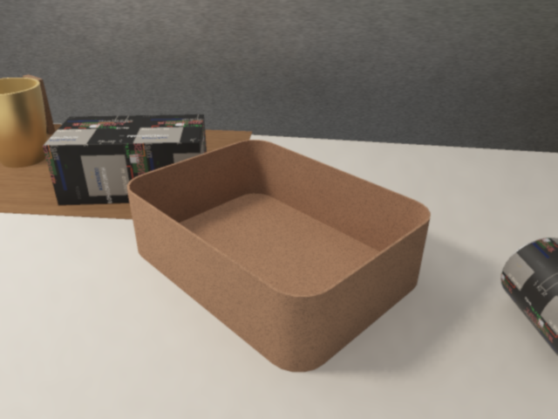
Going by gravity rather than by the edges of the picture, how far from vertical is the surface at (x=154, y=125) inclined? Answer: about 90 deg
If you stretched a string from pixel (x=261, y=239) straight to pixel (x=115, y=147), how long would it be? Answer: about 22.2 centimeters
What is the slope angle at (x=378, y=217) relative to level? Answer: about 90 deg
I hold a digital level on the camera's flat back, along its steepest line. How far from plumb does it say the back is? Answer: about 30 deg
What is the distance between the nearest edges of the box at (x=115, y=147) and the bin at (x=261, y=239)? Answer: about 2.3 centimeters
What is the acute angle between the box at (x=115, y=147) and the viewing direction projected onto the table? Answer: about 85 deg
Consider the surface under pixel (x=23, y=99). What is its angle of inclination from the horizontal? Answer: about 88 deg
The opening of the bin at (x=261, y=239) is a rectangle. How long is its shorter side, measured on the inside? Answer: about 20.0 centimeters
